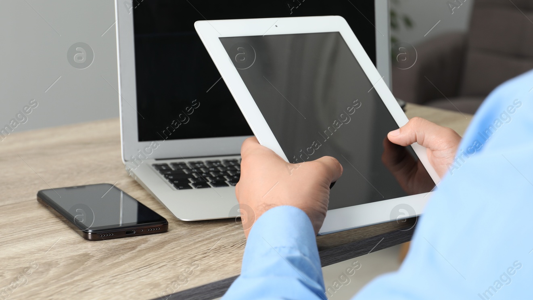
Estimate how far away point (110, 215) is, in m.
1.484
